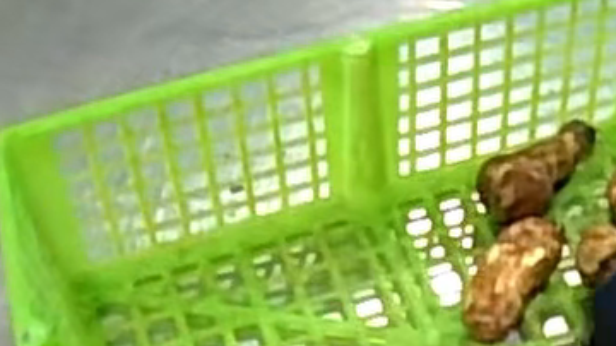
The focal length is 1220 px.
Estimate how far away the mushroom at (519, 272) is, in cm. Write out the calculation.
Edge pixels: (548, 219), (469, 336)
Real size ≈ 6.7 cm
Size in pixels = √((548 - 469)² + (336 - 219)²) = 141 px
Depth = focal length × real size / size in pixels = 1220 × 6.7 / 141 = 58.0 cm
